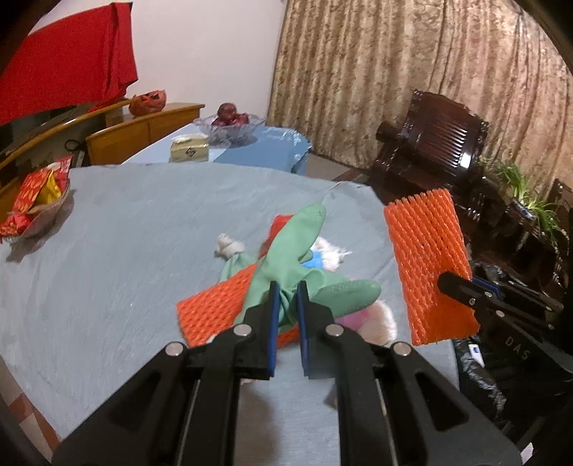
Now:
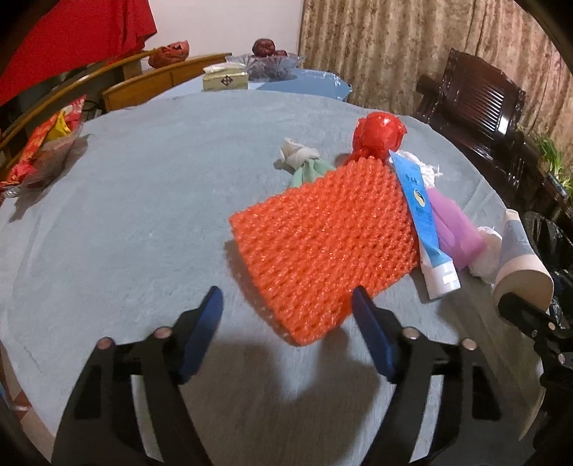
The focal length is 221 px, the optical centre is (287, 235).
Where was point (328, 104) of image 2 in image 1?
[275, 177]
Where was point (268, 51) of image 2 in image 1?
[230, 116]
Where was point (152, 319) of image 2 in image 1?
[135, 359]
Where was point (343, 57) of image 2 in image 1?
[312, 104]
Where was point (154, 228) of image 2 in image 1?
[132, 300]
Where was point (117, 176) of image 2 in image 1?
[102, 248]
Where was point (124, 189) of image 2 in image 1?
[108, 262]
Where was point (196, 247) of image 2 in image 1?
[160, 316]
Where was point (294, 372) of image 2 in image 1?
hidden
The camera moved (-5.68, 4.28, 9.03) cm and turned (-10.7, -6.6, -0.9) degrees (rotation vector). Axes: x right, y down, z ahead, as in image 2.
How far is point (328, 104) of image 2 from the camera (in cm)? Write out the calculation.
Match in image 1: (275, 177)
Lens distortion: too large to triangulate
Depth by eye ≈ 40.2 cm
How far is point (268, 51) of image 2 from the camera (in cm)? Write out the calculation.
Match in image 1: (230, 116)
Lens distortion: too large to triangulate
Depth by eye ≈ 51.9 cm
